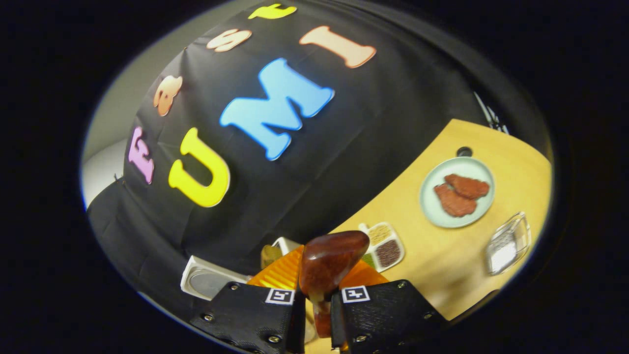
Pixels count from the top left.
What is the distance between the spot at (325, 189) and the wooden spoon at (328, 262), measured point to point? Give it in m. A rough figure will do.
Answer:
about 0.53m
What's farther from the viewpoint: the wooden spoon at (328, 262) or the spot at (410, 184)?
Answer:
the spot at (410, 184)
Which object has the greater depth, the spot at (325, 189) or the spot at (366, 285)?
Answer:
the spot at (325, 189)
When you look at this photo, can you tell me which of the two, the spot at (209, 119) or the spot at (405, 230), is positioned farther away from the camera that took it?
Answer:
the spot at (209, 119)
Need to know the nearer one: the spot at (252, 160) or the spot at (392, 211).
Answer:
the spot at (392, 211)
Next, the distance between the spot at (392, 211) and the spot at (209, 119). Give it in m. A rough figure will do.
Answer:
about 0.75m
